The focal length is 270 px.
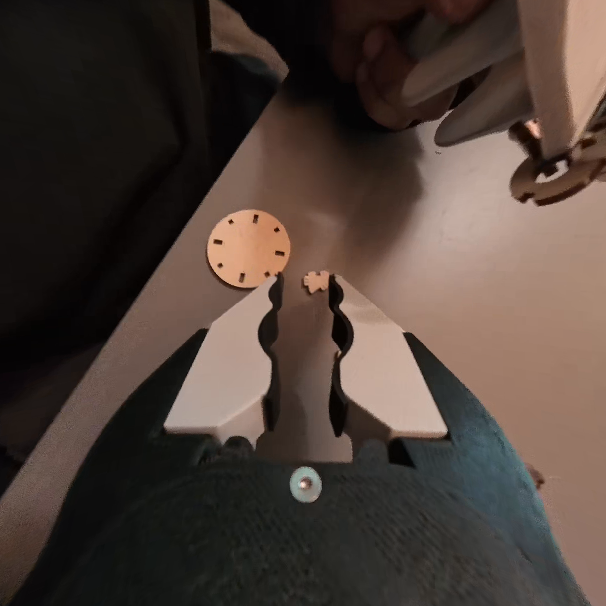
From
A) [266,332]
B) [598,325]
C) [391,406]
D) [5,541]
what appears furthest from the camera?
[598,325]

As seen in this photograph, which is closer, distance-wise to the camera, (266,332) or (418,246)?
(266,332)

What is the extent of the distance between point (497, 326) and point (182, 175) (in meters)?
0.231

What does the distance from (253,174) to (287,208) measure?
0.113 ft

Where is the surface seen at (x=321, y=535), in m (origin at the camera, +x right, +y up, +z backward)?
(0.003, -0.038, -0.044)

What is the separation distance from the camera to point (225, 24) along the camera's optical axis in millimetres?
986

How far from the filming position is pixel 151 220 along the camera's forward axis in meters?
0.176

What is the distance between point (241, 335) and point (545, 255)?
21.2 cm

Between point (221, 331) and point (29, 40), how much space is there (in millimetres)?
170

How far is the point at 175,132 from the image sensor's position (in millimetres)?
179

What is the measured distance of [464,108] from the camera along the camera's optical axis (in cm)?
11.5

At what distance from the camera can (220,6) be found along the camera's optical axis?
100.9 centimetres

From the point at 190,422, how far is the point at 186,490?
17 millimetres

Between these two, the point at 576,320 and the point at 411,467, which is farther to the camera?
the point at 576,320

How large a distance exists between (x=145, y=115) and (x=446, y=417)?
0.223 m

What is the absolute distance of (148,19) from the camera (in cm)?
16.2

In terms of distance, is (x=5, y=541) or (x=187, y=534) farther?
(x=5, y=541)

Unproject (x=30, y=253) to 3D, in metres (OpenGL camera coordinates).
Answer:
(-0.149, 0.027, -0.147)

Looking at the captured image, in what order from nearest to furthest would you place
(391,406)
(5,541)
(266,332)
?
(391,406), (266,332), (5,541)

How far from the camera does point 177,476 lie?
0.181 ft

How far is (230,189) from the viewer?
0.598 feet

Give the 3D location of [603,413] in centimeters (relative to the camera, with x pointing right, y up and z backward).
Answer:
(18.7, -6.9, -16.5)

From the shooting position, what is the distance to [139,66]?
0.162 metres
